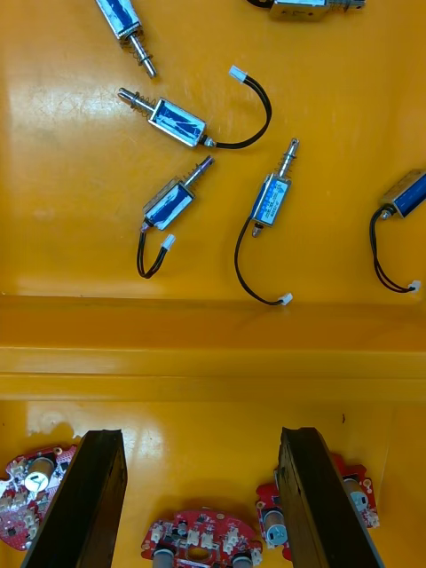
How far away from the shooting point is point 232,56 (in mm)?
201

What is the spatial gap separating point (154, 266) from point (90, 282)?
49 millimetres

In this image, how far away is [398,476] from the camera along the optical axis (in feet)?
0.837

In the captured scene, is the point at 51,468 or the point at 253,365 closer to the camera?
the point at 253,365

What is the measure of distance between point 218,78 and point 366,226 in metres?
0.130

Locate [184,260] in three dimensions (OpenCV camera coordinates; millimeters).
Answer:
(-13, -10, 228)

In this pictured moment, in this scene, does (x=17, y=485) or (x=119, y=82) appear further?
(x=17, y=485)

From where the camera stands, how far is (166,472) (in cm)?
26.4

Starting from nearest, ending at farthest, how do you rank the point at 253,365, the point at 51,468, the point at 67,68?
the point at 253,365 < the point at 67,68 < the point at 51,468

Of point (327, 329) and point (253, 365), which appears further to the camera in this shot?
point (327, 329)

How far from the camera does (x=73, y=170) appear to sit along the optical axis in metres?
0.212

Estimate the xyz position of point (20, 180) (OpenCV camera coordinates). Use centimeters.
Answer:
(-11.3, -5.8, 21.3)

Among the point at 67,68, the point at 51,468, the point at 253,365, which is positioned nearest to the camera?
the point at 253,365

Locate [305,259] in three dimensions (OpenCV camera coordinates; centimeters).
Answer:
(6.7, -1.0, 23.1)

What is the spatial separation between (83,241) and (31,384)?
0.299 feet

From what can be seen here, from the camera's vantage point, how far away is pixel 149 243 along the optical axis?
22.5cm

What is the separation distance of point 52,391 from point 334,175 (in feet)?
0.672

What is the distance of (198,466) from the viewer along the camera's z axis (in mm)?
264

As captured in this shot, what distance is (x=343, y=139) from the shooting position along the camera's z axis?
21.4cm

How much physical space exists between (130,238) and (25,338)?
0.085 meters

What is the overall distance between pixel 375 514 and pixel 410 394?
5.77 inches

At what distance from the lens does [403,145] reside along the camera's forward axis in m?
0.216

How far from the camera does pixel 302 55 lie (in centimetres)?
20.2
